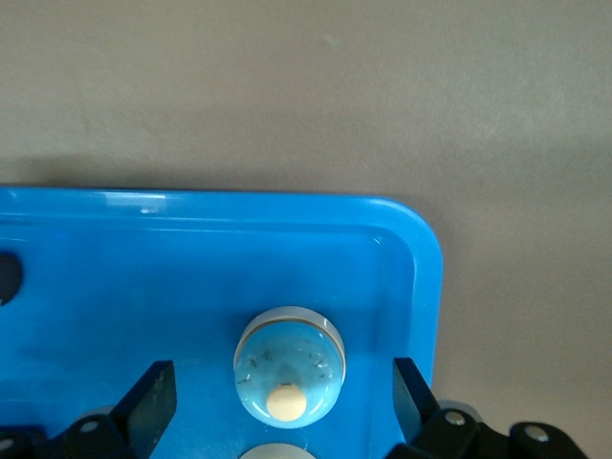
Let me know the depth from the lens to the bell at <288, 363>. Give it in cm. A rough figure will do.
19 cm.
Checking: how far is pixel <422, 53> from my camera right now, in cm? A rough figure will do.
19 cm.
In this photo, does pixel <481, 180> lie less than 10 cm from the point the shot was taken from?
No.
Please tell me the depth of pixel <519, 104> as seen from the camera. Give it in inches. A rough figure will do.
8 in.
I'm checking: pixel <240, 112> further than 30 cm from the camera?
No.
